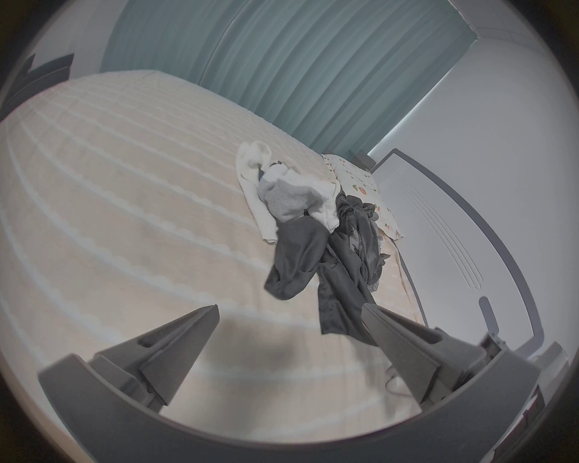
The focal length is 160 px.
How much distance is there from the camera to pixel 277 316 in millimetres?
214

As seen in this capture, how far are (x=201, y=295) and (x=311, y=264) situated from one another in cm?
17.9

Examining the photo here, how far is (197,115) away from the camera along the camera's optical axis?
1.506ft

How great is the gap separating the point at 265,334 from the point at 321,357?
0.10 metres

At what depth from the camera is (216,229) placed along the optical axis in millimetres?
246

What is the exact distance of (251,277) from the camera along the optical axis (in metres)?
0.23

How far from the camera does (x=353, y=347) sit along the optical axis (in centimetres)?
24.3

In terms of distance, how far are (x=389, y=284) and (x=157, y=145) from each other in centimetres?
80.8

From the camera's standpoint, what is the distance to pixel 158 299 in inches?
5.46

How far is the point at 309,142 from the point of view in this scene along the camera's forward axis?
138.3 centimetres

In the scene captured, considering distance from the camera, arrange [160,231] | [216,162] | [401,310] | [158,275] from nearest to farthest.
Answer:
[158,275]
[160,231]
[216,162]
[401,310]

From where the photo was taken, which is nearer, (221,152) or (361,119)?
(221,152)

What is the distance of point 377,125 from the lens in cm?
120.6

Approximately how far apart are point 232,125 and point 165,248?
0.62 meters

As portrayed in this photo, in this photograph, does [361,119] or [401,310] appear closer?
[401,310]

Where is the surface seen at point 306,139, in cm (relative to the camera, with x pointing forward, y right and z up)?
(136.4, 17.0, 88.1)

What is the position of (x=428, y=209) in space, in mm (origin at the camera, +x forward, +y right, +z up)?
(640, 729, 111)

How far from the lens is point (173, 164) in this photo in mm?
264

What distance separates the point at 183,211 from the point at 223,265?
4.46 inches

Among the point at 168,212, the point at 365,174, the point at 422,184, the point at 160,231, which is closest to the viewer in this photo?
the point at 160,231

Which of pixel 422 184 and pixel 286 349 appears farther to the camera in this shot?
pixel 422 184

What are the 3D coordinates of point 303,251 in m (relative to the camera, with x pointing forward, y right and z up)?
(0.276, 0.027, -0.036)

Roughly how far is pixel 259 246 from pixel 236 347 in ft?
0.54
